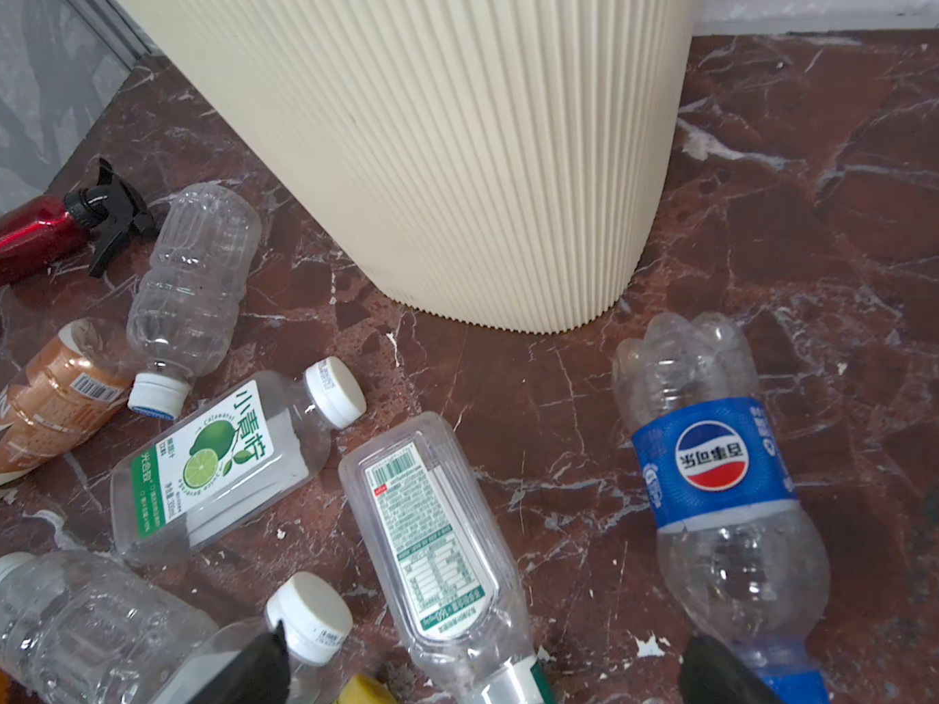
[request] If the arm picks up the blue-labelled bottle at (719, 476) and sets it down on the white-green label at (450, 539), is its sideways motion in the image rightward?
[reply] No
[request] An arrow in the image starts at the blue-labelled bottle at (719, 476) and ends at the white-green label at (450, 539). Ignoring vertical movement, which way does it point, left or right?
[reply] Left
